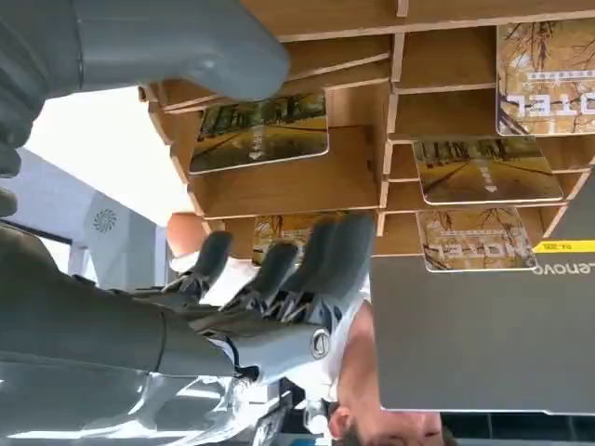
- What's the z-distance of the laptop located at (530, 325) from the camera?
a. 60.9 cm
b. 34.3 cm
- b.
- I need the actual distance from the laptop located at (530, 325) to point (441, 45), not the on-screen one.
a. 51.2 cm
b. 27.5 cm
- b.
- So how far away from us is point (424, 67) in this picture?
a. 3.8 cm
b. 16.6 cm
c. 7.9 cm
- b.
- Estimate depth: point (407, 381).
a. 69.3 cm
b. 32.9 cm
c. 15.6 cm
- b.
- does the camera sit more than 10 cm from point (210, 114)
a. Yes
b. No
- a.
